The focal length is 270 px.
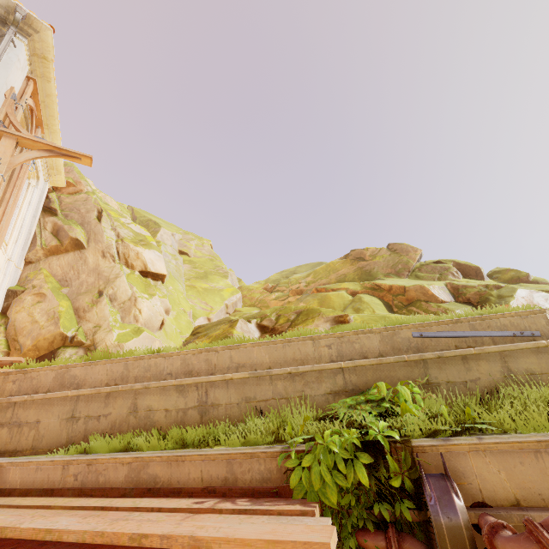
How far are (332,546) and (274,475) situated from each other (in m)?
1.26

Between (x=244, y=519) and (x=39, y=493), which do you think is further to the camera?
(x=39, y=493)

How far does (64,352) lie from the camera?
811 cm

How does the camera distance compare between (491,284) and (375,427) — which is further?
(491,284)

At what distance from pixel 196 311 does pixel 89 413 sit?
355 inches

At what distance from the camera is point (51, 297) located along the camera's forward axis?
883cm

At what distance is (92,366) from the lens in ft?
18.3

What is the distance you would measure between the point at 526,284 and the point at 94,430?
1902cm

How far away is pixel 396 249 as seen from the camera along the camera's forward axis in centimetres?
1728

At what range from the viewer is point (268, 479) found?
3201 mm

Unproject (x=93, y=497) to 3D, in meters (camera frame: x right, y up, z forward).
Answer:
(-2.40, -2.97, 3.65)

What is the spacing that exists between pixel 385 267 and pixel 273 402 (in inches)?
539

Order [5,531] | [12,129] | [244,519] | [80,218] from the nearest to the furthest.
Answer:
[244,519] < [5,531] < [12,129] < [80,218]

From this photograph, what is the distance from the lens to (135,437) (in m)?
4.59

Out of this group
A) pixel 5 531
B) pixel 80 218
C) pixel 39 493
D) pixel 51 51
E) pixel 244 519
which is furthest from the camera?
pixel 80 218

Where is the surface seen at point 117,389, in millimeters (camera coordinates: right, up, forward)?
(-2988, -2190, 5211)

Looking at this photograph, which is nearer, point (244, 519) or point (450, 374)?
point (244, 519)

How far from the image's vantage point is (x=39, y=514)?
3.31 meters

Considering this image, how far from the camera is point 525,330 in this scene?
183 inches

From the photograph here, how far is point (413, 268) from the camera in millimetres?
16219

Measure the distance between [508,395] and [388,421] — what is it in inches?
88.7

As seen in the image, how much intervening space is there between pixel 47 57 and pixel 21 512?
1049 cm

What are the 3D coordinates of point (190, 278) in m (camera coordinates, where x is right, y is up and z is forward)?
(-4.96, -0.23, 16.27)
